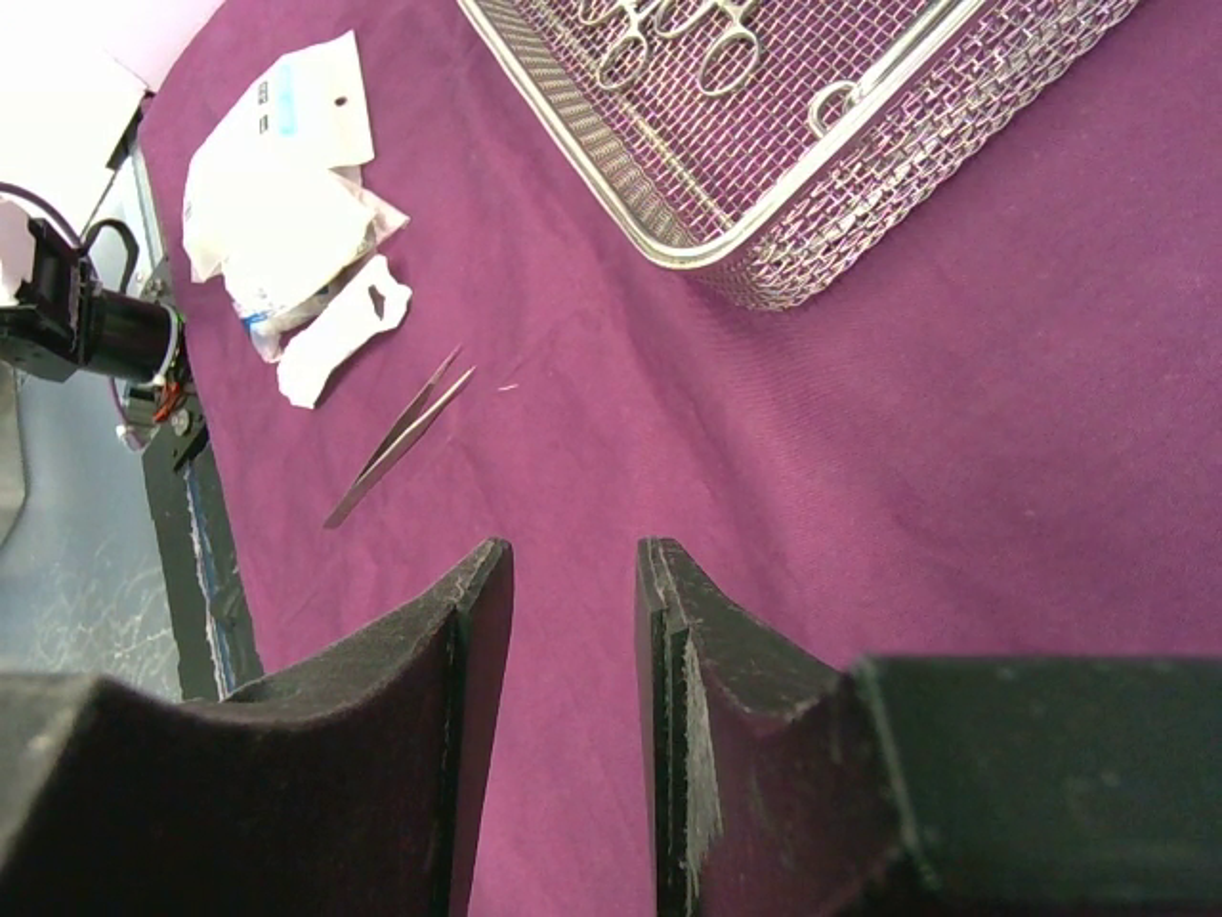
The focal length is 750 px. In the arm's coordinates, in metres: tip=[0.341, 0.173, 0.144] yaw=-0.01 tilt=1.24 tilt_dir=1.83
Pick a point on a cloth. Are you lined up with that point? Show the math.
Cloth: pixel (957, 457)
Going straight down, the gripper lands at: (808, 596)
Offset right in the image ≈ 0.051 m
Offset up in the image ≈ 0.039 m
Image right, in the arm's axes = (cos(yaw), sin(yaw)) = (cos(-0.01), sin(-0.01)) = (1.000, -0.010)
Image up, in the arm's axes = (-sin(yaw), cos(yaw)) = (0.010, 1.000)
Move = offset right × image right + offset up × image up = 0.051 × (1.000, -0.010) + 0.039 × (0.010, 1.000) = (0.051, 0.038) m
New position = tip + move = (0.341, 0.173) + (0.051, 0.038) = (0.392, 0.211) m
Distance to move = √(0.051² + 0.038²) = 0.064 m
Lined up (within 0.02 m)? 0.064 ≥ 0.02, so no
